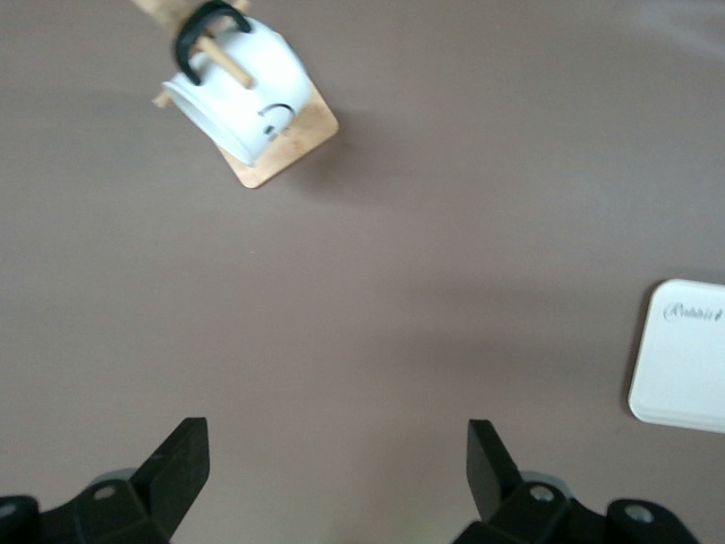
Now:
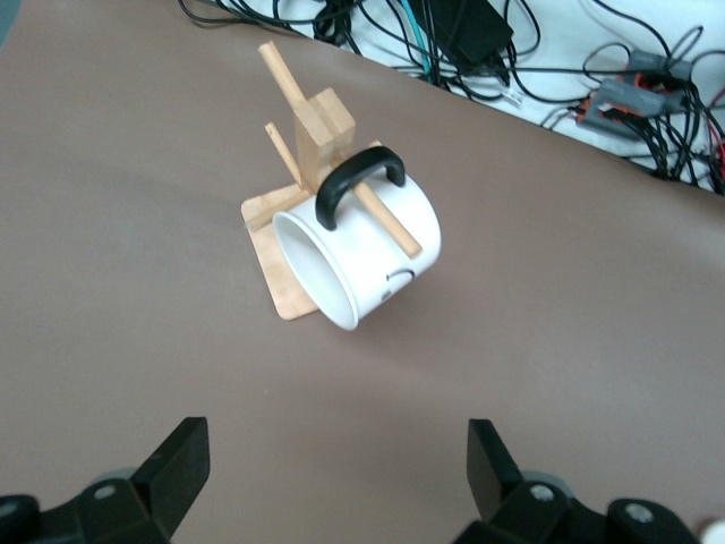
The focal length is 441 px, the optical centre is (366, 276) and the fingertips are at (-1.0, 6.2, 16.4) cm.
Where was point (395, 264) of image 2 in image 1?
[262, 102]
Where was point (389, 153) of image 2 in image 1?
[220, 4]
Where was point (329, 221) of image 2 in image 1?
[193, 78]
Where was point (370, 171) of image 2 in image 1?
[205, 24]
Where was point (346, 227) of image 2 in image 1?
[210, 79]
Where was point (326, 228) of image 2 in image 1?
[195, 85]
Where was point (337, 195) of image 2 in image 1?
[185, 53]
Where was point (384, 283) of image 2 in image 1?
[261, 120]
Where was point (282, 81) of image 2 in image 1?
out of view
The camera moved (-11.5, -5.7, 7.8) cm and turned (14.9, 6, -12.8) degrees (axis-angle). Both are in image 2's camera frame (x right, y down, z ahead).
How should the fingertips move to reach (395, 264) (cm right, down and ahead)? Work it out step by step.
Match in image 1: (262, 102)
Lens distortion: small
Without the rotation = (262, 102) rotated by (-14.9, -6, 12.8) degrees = (249, 199)
Disparity in x = 249 - 395 = -146 px
Pixels from centre = 249 - 366 = -117 px
Depth = (focal length * move right - pixels from centre * move ahead) / disparity = (441 * (-11.5) - (-117) * 7.8) / (-146) = (-5071.5 - (-912.6)) / (-146) = -4158.9 / (-146) = 28.5 cm
Right of the camera = (x - centre x) * depth / focal length = (395 - 366) * 28.5 / 441 = 1.9 cm
Down from the camera = (y - centre y) * depth / focal length = (264 - 276) * 28.5 / 441 = -0.8 cm
Offset = (right, down, depth) - fingertips = (1.9, -0.8, 28.5) - (-1.0, 6.2, 16.4) = (2.9, -7.0, 12.1) cm
If I closed now, would that point be between the fingertips? no
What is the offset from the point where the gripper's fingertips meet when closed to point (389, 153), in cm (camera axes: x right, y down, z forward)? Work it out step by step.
Match in image 1: (220, 4)
Lens distortion: small
Without the rotation = (220, 4) rotated by (-14.9, -6, 12.8) degrees = (235, 110)
Disparity in x = 235 - 389 = -154 px
Pixels from centre = 235 - 366 = -131 px
Depth = (focal length * move right - pixels from centre * move ahead) / disparity = (441 * (-11.5) - (-131) * 7.8) / (-154) = (-5071.5 - (-1021.8)) / (-154) = -4049.7 / (-154) = 26.3 cm
Right of the camera = (x - centre x) * depth / focal length = (389 - 366) * 26.3 / 441 = 1.4 cm
Down from the camera = (y - centre y) * depth / focal length = (153 - 276) * 26.3 / 441 = -7.3 cm
Offset = (right, down, depth) - fingertips = (1.4, -7.3, 26.3) - (-1.0, 6.2, 16.4) = (2.4, -13.5, 9.9) cm
If I closed now, would that point be between the fingertips? no
